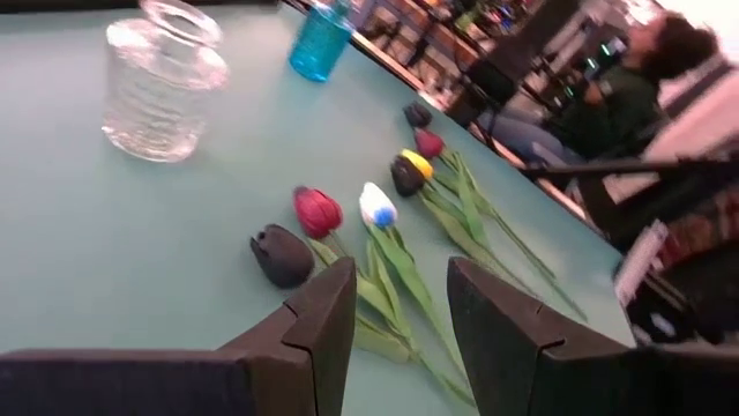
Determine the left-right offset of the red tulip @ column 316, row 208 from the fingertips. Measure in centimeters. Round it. Left 5 cm
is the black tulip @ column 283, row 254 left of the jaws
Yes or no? Yes
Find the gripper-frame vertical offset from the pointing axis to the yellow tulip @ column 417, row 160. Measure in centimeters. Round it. Down 4 cm
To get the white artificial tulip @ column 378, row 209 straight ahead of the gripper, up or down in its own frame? Down
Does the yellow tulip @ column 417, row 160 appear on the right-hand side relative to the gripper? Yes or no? Yes
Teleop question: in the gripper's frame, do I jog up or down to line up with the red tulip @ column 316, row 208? Down
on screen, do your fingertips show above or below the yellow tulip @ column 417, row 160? Below
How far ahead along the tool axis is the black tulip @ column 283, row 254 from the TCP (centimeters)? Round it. 13 cm
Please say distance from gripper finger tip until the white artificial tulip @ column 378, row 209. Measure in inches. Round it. 9 in
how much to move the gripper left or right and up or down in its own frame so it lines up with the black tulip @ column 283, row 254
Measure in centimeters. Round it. Left 7 cm / down 6 cm
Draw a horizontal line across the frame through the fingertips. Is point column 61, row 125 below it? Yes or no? No
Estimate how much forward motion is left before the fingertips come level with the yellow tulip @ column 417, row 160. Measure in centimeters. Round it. 34 cm
